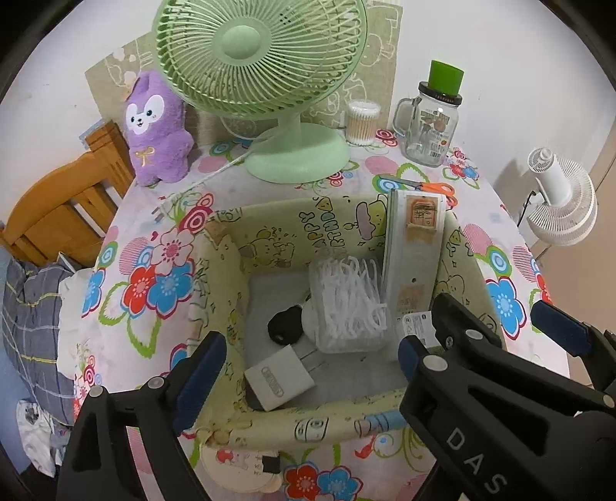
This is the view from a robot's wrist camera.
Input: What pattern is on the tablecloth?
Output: Colorful flowers and circles
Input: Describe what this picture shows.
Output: A black gripper is held over a table with a flowered cloth, where an open fabric-lined box of small items sits in front of a green fan, a purple plush toy and a glass jar mug.
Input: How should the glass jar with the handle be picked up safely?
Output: Grip it firmly but gently by its handle or body and keep it upright, since glass can break.
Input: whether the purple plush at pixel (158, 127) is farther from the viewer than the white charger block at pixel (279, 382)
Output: yes
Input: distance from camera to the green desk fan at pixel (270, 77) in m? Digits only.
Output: 0.161
